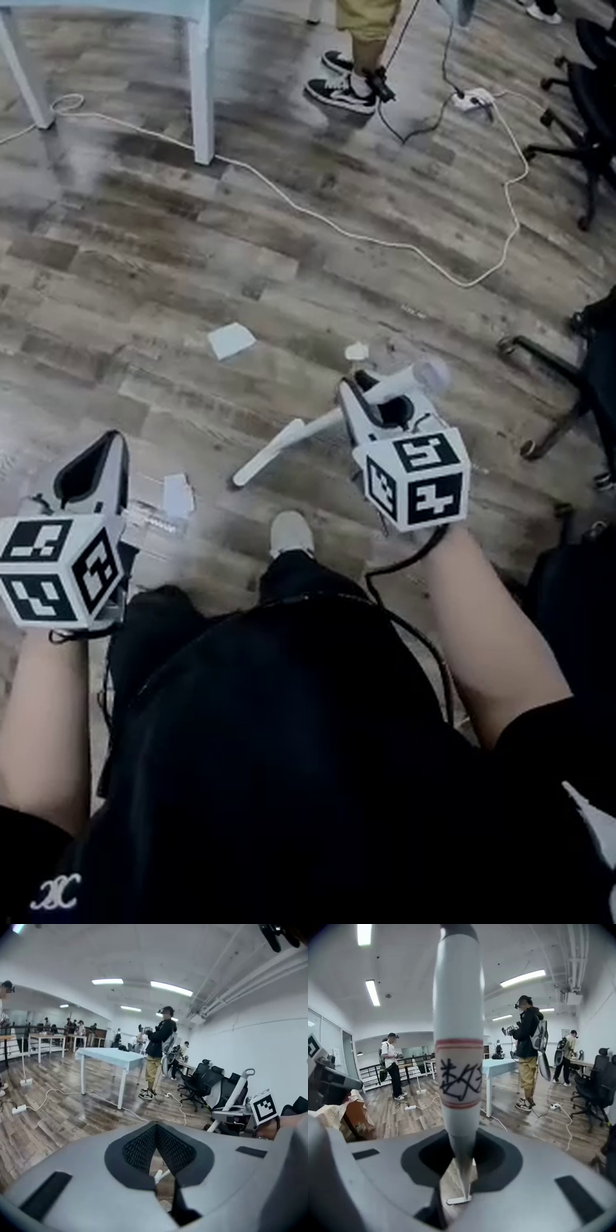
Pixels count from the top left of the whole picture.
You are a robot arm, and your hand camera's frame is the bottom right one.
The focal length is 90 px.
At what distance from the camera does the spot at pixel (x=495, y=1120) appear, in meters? 1.17
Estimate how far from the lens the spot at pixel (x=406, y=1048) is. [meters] 3.96
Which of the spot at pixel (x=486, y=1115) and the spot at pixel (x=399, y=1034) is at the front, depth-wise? spot at pixel (x=486, y=1115)
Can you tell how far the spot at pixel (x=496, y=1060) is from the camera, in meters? 1.71
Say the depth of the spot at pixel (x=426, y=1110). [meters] 1.59
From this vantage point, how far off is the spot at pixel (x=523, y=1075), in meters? 1.17
